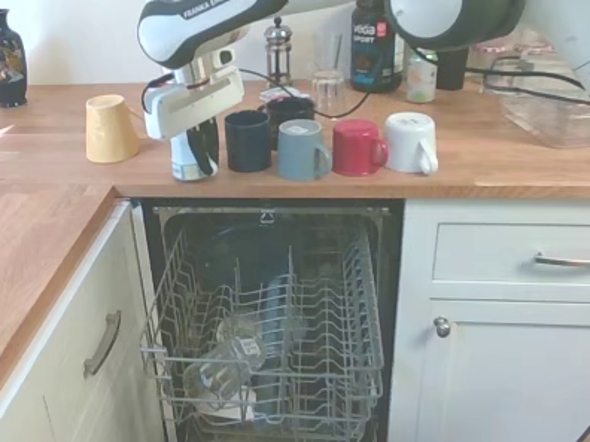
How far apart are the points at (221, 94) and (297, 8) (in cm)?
33.5
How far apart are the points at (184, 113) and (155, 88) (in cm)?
6.4
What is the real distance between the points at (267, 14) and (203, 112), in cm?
31.7
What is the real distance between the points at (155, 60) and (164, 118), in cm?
14.0
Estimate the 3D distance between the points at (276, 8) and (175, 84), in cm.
29.7
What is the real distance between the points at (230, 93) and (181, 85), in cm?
11.1
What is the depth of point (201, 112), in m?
0.99
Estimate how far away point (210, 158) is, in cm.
104.5
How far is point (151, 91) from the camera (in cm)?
93.5
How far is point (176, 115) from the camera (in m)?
0.96
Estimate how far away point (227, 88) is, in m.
1.03
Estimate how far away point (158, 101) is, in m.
0.93
